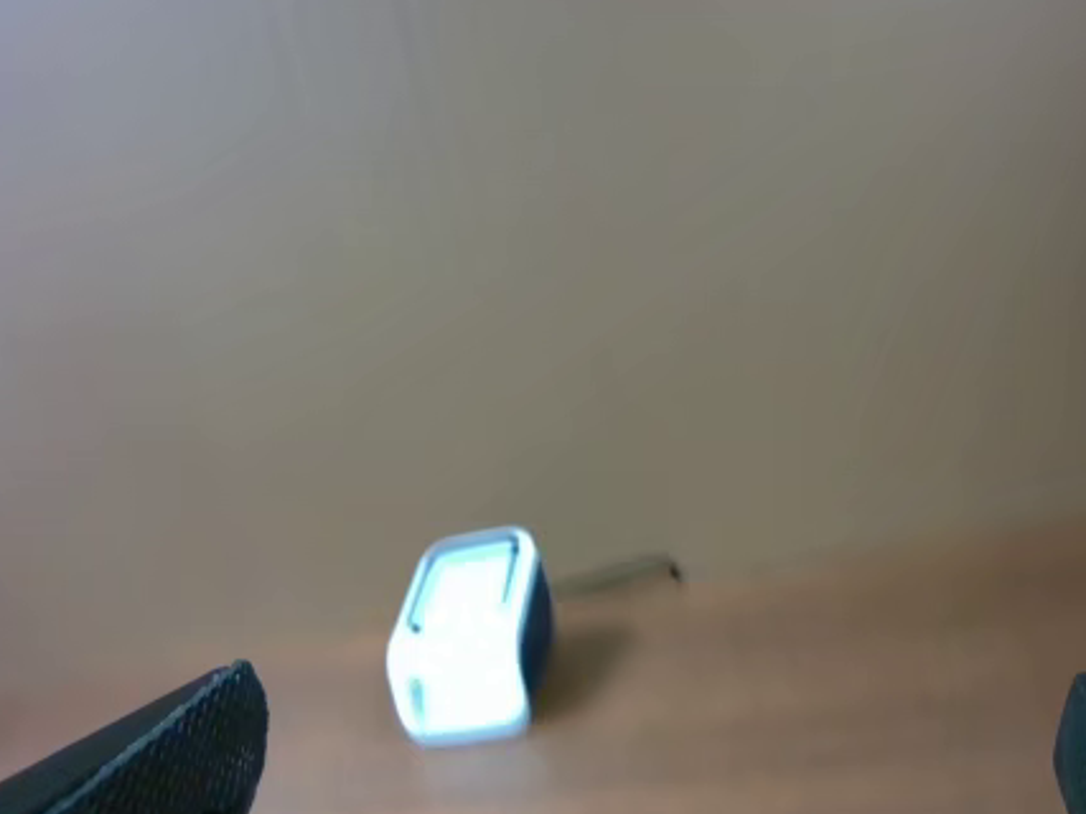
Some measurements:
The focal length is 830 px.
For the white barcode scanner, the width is 0.11 m.
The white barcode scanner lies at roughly 0.52 m from the camera.
